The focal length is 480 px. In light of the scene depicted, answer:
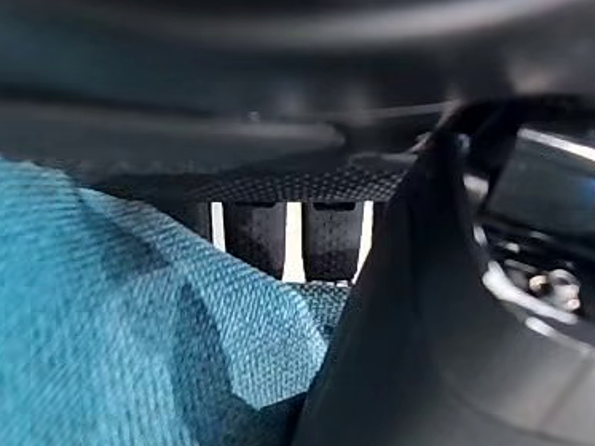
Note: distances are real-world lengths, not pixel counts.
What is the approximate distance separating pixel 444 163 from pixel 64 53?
0.055 meters

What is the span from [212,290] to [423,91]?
61mm

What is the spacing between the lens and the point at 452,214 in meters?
0.072

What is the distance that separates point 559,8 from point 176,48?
0.045 metres

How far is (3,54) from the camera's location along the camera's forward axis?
63mm

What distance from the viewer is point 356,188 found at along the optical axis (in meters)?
0.097

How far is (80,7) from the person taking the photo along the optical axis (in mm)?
57

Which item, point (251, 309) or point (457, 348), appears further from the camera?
point (251, 309)

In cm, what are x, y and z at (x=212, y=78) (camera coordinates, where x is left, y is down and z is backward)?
(1.1, -1.8, -6.4)

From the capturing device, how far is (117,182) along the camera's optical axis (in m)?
0.102

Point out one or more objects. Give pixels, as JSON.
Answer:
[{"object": "fabric", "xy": [16, 379]}]

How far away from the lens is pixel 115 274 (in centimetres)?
10.2

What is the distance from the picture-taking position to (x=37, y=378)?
0.095 meters

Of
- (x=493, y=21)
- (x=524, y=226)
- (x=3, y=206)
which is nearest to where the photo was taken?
(x=493, y=21)

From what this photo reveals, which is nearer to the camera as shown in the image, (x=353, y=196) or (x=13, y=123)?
(x=13, y=123)

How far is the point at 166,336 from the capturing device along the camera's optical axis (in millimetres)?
101

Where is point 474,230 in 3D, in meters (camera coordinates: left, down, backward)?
(-0.026, 0.001, -0.070)

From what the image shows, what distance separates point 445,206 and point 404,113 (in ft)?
0.051
